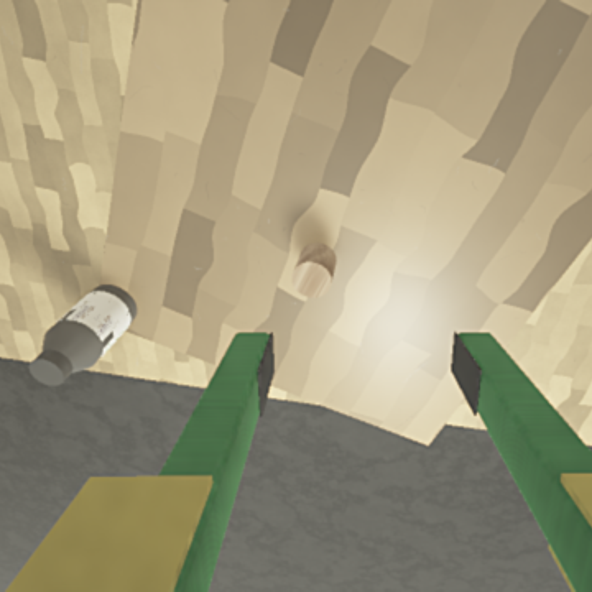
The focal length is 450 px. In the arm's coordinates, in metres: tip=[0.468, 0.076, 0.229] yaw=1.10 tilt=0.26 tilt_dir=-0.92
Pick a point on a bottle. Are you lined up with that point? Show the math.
Bottle: pixel (84, 334)
Where the gripper would land: (381, 162)
Offset right in the image: about -0.258 m
Offset up in the image: about -0.143 m
Image right, in the arm's axes = (cos(yaw), sin(yaw)) = (cos(1.10), sin(1.10)) = (0.454, 0.891)
Image up, in the arm's axes = (-sin(yaw), cos(yaw)) = (-0.891, 0.454)
Move = offset right * image right + offset up * image up = -0.258 * (0.454, 0.891) + (-0.143) * (-0.891, 0.454) = (0.010, -0.295) m
Goal = tip + move = (0.468, 0.076) + (0.010, -0.295) = (0.478, -0.219) m
Length of the move = sqrt(0.010^2 + (-0.295)^2) = 0.295 m
Lined up (within 0.02 m)? 0.295 >= 0.02, so no
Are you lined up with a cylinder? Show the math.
Cylinder: pixel (314, 270)
Where the gripper would land: (381, 162)
Offset right in the image: about -0.053 m
Offset up in the image: about -0.084 m
Image right, in the arm's axes = (cos(yaw), sin(yaw)) = (cos(1.10), sin(1.10)) = (0.454, 0.891)
Image up, in the arm's axes = (-sin(yaw), cos(yaw)) = (-0.891, 0.454)
Move = offset right * image right + offset up * image up = -0.053 * (0.454, 0.891) + (-0.084) * (-0.891, 0.454) = (0.051, -0.085) m
Goal = tip + move = (0.468, 0.076) + (0.051, -0.085) = (0.519, -0.009) m
Length of the move = sqrt(0.051^2 + (-0.085)^2) = 0.099 m
Lined up (within 0.02 m)? 0.099 >= 0.02, so no
